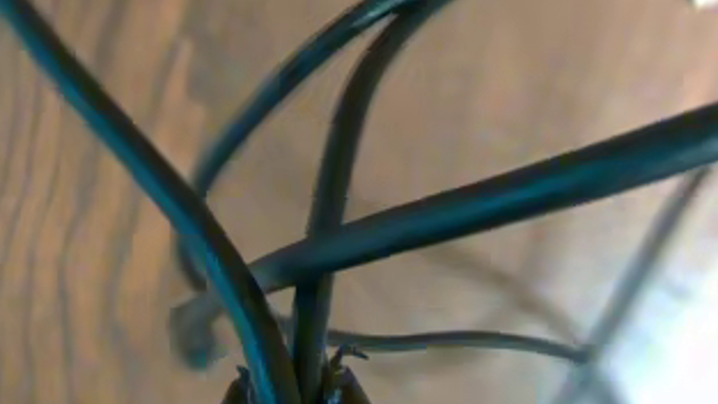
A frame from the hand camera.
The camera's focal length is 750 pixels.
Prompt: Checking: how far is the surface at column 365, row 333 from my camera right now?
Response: 10.8 in

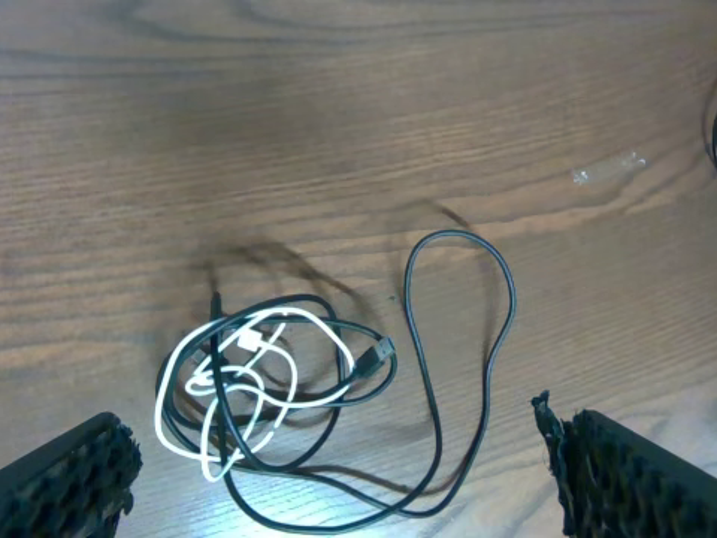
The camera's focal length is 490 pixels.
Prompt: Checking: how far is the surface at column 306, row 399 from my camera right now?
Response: 13.9 in

